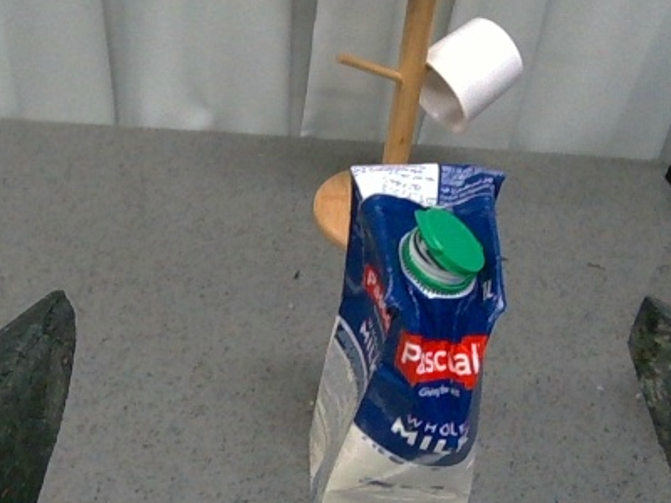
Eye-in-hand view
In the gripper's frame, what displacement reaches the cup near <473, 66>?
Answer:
Right 13.6 cm; down 10.4 cm; forward 41.4 cm.
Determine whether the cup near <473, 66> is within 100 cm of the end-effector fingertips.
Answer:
Yes.
